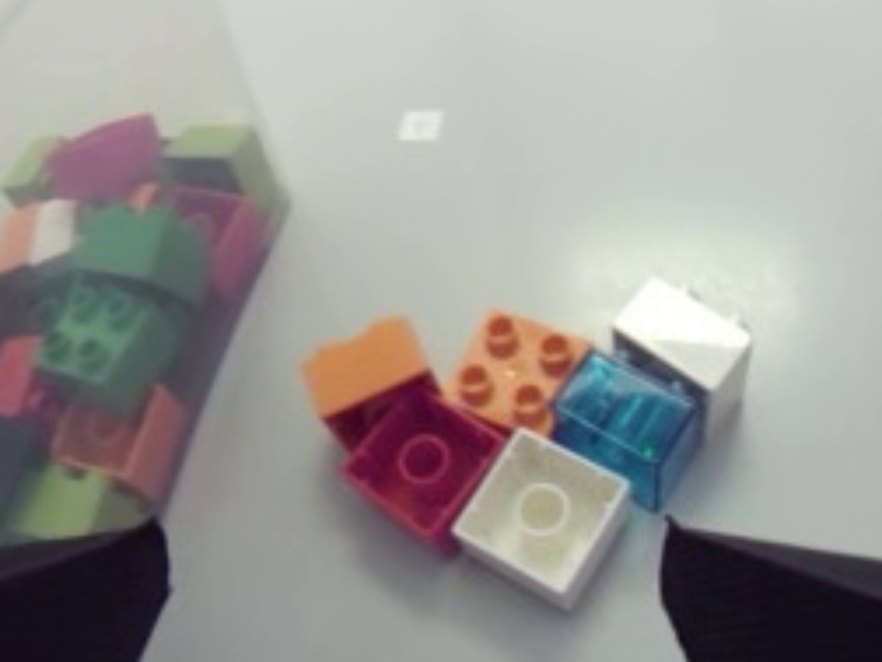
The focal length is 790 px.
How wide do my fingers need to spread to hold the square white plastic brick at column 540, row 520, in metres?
0.034 metres
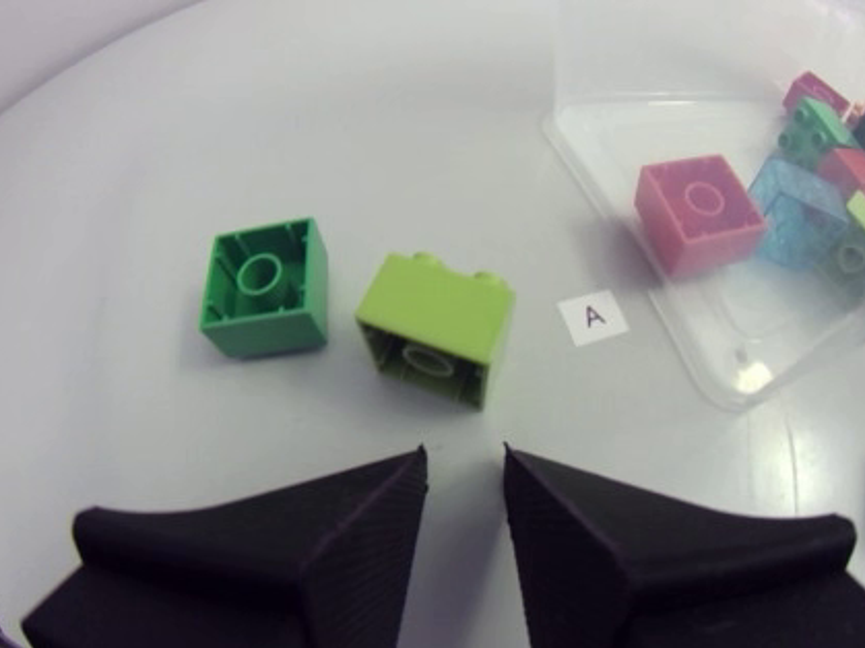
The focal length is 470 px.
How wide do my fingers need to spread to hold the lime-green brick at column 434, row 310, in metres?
0.032 metres
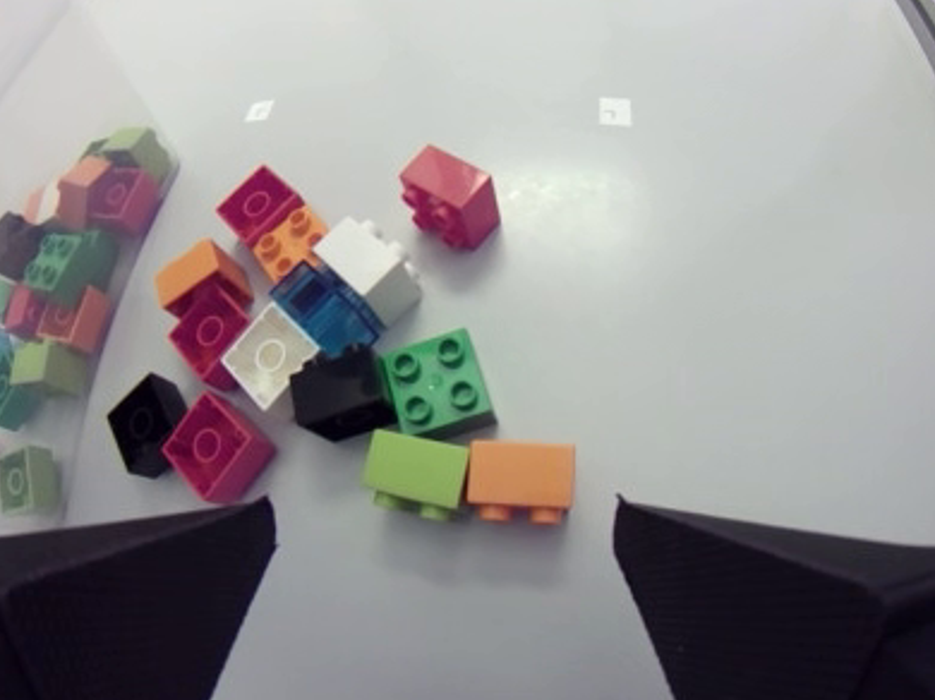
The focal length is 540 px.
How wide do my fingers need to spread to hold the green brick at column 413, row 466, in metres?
0.022 metres
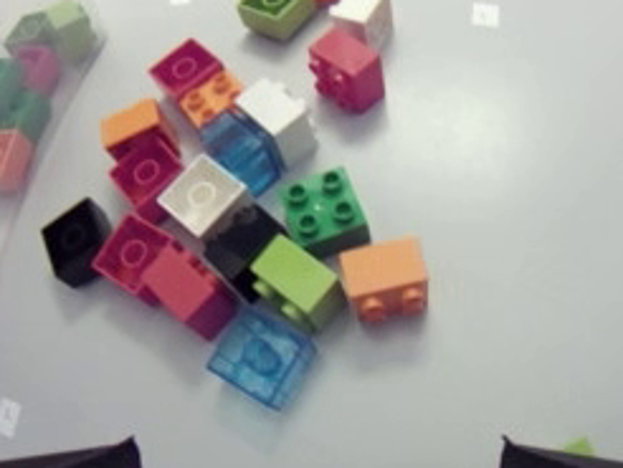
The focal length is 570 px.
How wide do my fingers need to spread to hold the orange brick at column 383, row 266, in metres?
0.031 metres
